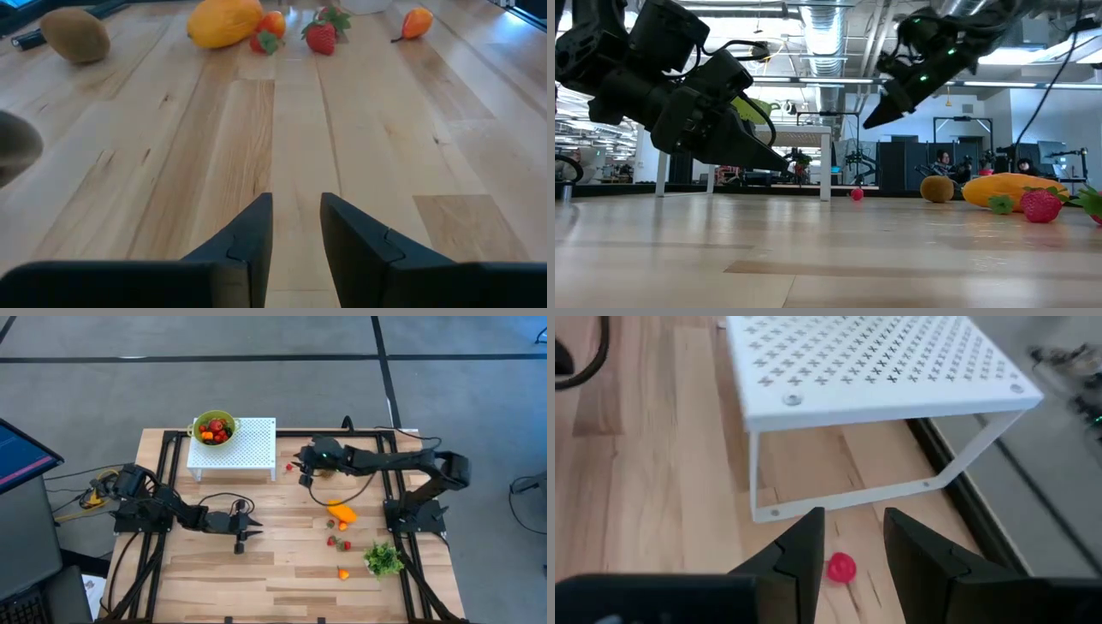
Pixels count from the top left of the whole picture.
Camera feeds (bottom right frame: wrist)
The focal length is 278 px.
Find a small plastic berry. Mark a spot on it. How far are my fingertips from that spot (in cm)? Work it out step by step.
Where the fingertips would meet: at (857, 517), depth ≈ 10.9 cm
Small plastic berry: at (842, 567), depth ≈ 23.0 cm
Forward = object depth − fingertip depth = 23.0 − 10.9 = 12.1 cm
Right of the fingertips ≈ 0.0 cm
Down from the fingertips ≈ 6.3 cm
Distance = √(forward² + right² + down²) = √(12.1² + 0.0² + 6.3²) = 13.6 cm
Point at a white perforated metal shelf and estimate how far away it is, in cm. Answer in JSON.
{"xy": [870, 367], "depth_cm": 18.1}
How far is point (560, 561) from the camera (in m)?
0.198
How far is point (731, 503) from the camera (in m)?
0.251
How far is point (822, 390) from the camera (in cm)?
15.7
